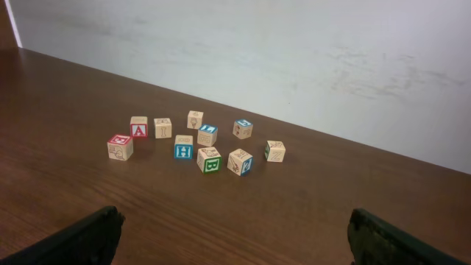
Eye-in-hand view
**In pixel coordinates, is x of the red-faced cube seen at [140, 132] minus x of the butterfly cube seen at [241, 158] negative or positive?**
Negative

**Which side of the red-faced cube seen at [140, 132] is the midpoint between the butterfly cube seen at [241, 158] and the red-faced cube seen at [140, 132], right or left?**
Right

